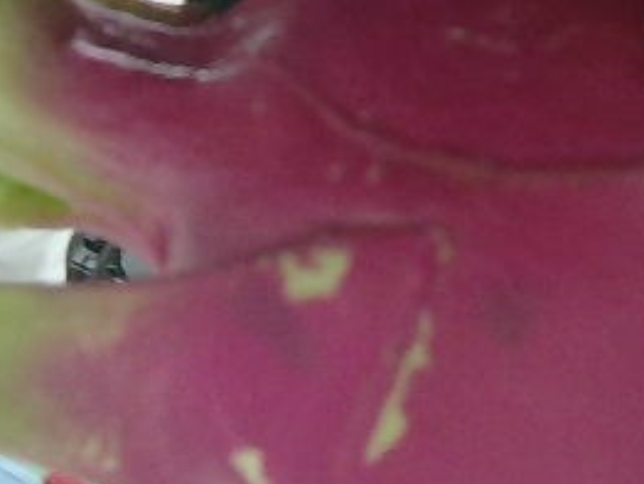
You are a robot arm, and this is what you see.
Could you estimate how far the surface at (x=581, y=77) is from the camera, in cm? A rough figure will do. Estimated at 9 centimetres.
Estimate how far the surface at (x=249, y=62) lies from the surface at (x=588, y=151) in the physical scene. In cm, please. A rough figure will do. approx 3 centimetres
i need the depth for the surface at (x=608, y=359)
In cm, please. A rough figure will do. Close to 9 centimetres.
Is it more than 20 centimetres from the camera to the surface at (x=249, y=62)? No.
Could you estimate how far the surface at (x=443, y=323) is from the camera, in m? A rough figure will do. The depth is 0.10 metres.
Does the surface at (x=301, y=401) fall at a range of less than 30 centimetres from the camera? Yes.
